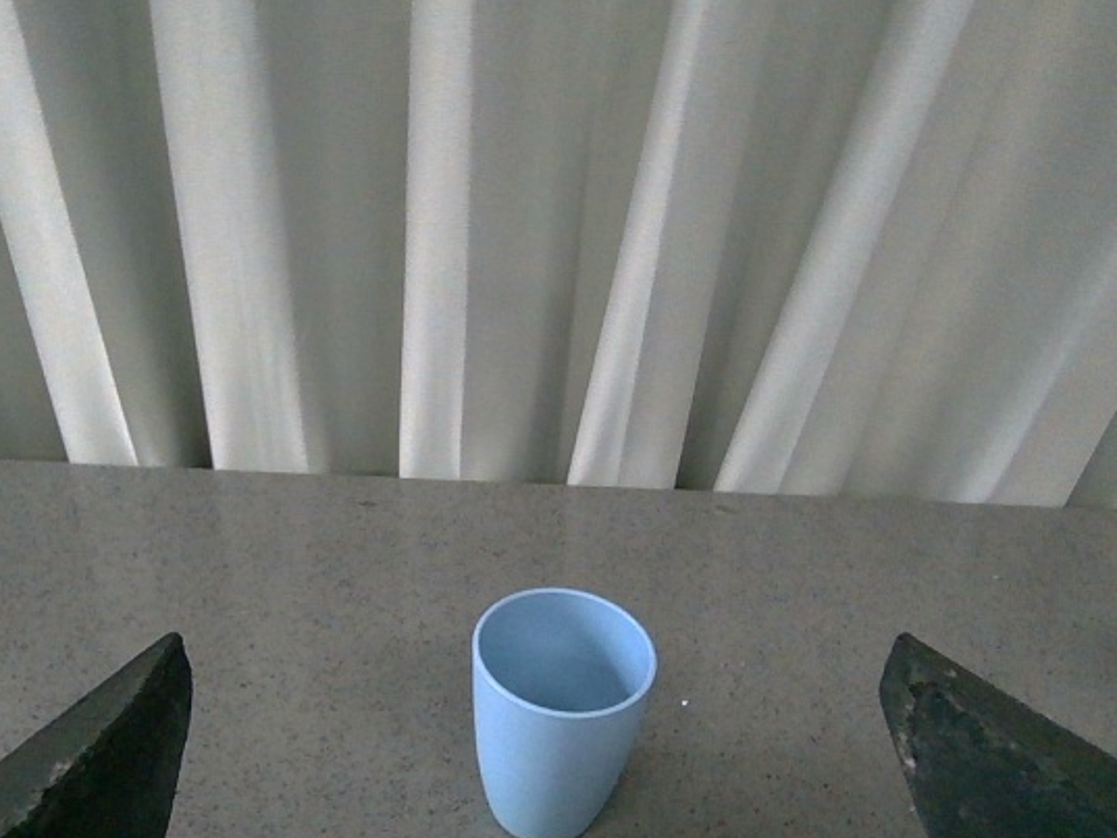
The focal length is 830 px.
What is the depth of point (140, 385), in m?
0.642
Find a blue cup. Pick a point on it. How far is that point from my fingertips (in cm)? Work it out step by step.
Where the fingertips would meet: at (523, 665), depth: about 10.2 cm
Blue cup: at (564, 660), depth: about 40.5 cm
Ahead = object depth - fingertip depth = 40.5 - 10.2 = 30.3 cm
Right of the fingertips: about 4.7 cm
Down from the fingertips: about 6.1 cm
Straight-line distance = sqrt(ahead^2 + right^2 + down^2) = sqrt(30.3^2 + 4.7^2 + 6.1^2) = 31.3 cm
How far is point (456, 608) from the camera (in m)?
0.539
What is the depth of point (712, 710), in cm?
46.7
